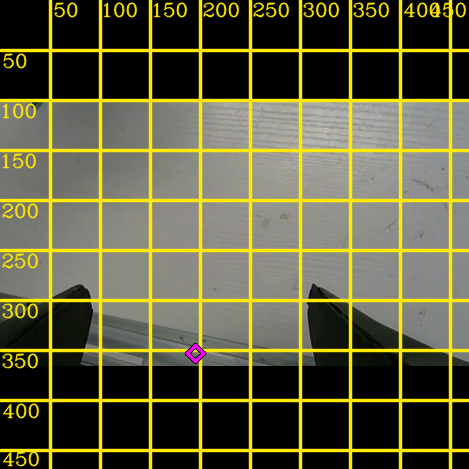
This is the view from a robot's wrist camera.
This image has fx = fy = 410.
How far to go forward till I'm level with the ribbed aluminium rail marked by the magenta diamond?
around 0.068m
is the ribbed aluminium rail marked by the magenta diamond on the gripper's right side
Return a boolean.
false
